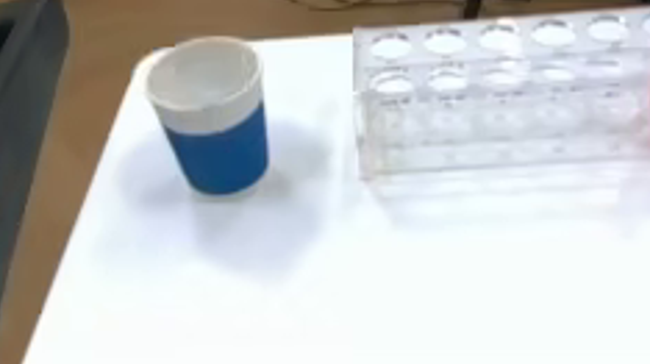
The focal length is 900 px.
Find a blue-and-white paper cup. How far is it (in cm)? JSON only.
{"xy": [206, 95], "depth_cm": 61.0}
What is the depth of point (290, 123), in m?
0.671
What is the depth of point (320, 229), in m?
0.581
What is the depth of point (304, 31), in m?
2.040
